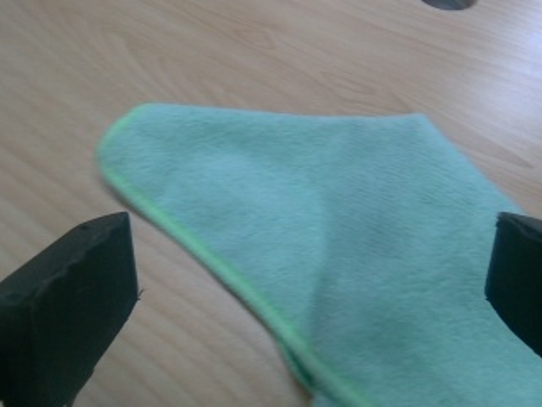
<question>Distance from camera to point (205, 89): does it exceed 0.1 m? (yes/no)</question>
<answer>yes</answer>
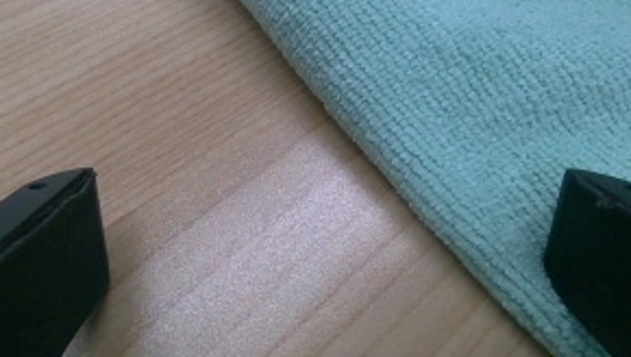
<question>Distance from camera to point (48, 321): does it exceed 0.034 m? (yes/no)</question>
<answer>yes</answer>
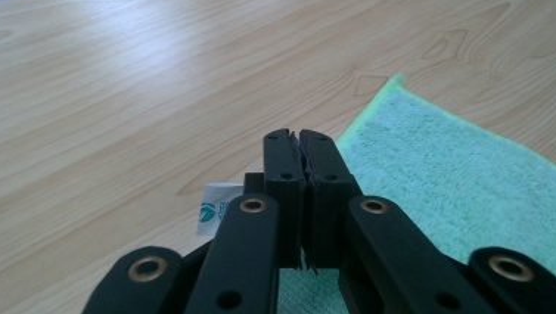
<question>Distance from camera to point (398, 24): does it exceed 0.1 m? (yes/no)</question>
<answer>yes</answer>
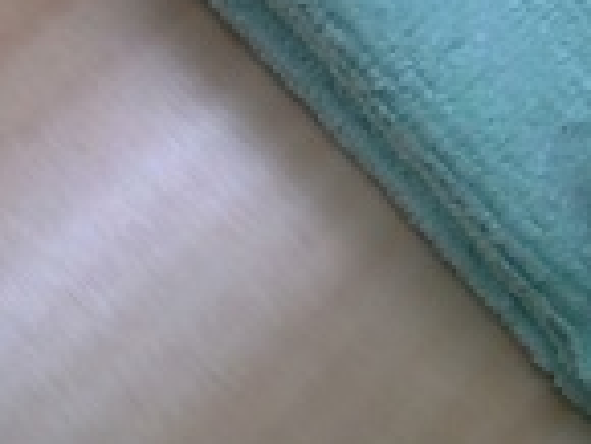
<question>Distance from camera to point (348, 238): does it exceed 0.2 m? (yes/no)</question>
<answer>no</answer>
